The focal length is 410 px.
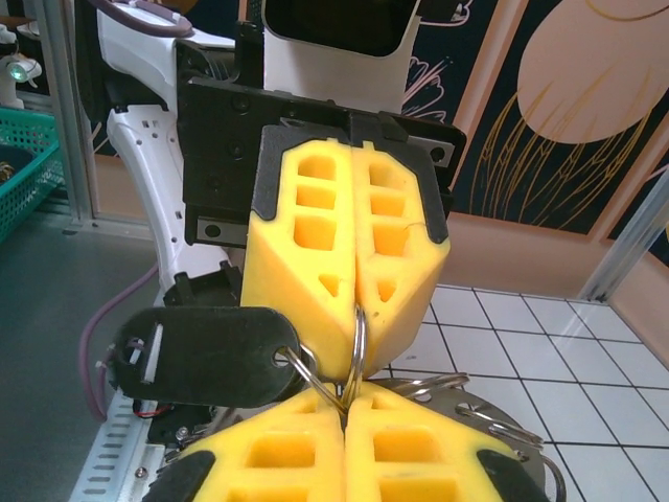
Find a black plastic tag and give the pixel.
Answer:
(204, 356)

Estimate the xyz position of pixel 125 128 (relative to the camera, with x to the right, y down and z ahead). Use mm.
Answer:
(-209, -127, 411)

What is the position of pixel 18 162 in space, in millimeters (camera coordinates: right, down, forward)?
(-493, -144, 637)

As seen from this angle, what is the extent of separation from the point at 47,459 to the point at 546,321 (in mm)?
738

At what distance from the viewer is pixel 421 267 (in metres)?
0.099

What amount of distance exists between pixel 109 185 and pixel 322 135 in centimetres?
67.3

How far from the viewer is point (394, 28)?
0.126 meters

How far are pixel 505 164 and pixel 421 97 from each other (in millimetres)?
200

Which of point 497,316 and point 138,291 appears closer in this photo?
point 138,291

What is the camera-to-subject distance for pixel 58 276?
22.73 inches

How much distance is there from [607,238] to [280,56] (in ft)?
2.938

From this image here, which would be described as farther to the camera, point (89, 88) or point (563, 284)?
point (563, 284)

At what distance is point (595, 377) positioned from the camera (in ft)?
2.097

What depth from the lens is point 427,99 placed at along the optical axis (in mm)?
643

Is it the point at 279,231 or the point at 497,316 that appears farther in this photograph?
the point at 497,316

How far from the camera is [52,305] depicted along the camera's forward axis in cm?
53.3

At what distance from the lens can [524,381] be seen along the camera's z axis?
601 mm

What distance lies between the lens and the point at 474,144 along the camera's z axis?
693mm
